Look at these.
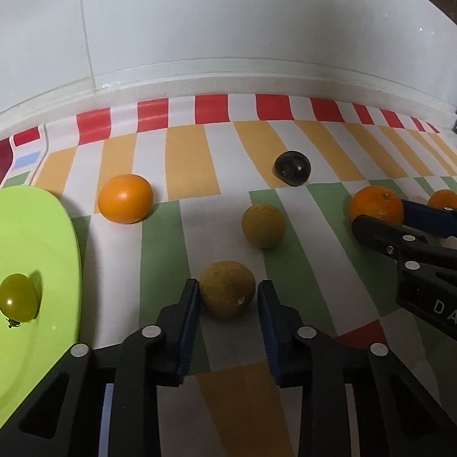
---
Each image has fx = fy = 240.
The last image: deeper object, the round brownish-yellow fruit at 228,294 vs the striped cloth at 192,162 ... The striped cloth
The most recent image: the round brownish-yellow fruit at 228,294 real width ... 0.026 metres
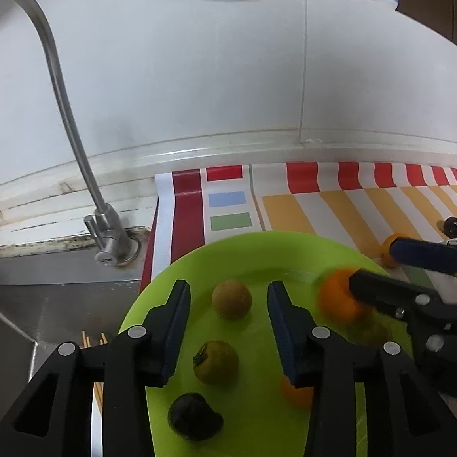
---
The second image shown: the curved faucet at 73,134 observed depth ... 0.148 metres
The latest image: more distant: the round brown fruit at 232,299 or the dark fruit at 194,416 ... The round brown fruit
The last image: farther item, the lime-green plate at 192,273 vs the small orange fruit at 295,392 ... The lime-green plate
